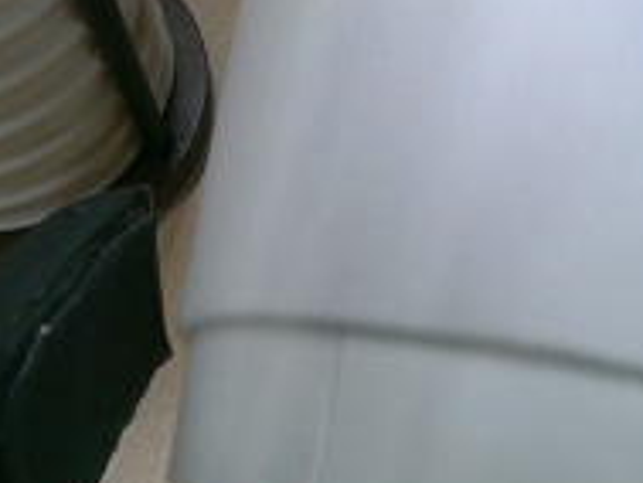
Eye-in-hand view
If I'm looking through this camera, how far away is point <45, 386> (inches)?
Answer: 2.8 in
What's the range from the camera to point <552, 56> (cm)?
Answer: 5.6 cm
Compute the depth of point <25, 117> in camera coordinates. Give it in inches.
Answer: 6.1 in
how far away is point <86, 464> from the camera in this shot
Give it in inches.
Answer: 3.2 in
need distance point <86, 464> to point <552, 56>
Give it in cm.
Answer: 6.2 cm
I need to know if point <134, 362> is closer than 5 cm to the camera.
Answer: no
